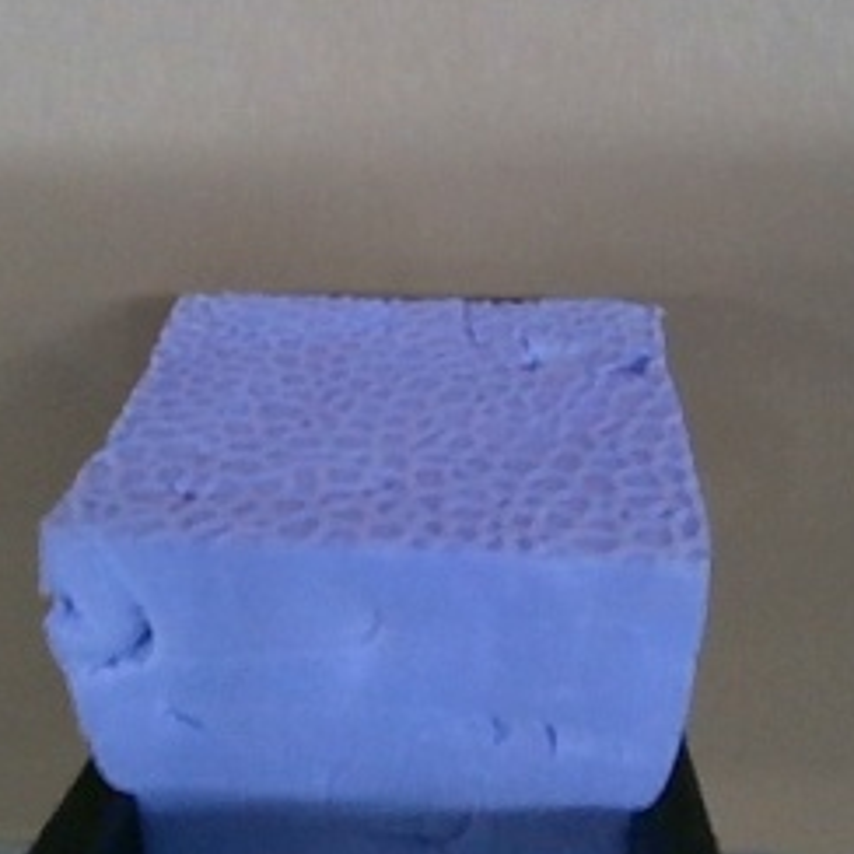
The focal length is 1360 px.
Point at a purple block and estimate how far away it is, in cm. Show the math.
Position in the image: (376, 558)
Edge pixels: (43, 549), (704, 559)
Apparent size = sqrt((704 - 43)**2 + (559 - 549)**2) = 661 px
Physical size ~ 6.0 cm
Depth = focal length * physical size / apparent size = 1360 * 6.0 / 661 = 12.3 cm
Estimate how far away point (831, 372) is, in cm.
19.4
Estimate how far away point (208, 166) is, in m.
0.18
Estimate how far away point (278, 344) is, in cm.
16.2
